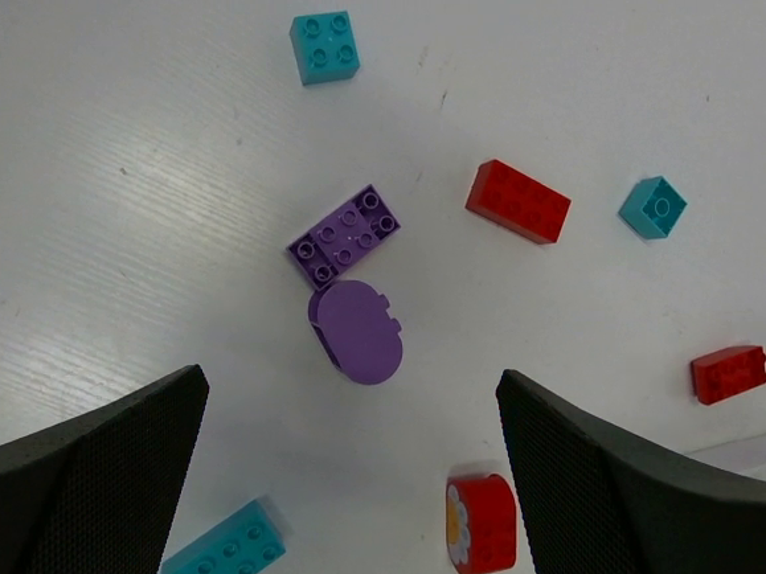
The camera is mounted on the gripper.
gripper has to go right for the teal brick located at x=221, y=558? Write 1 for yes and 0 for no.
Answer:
0
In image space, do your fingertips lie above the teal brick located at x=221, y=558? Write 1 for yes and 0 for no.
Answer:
1
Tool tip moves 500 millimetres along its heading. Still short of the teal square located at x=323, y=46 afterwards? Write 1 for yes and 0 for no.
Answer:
0
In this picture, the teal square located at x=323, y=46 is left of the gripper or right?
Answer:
left
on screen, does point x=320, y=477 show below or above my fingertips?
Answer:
below
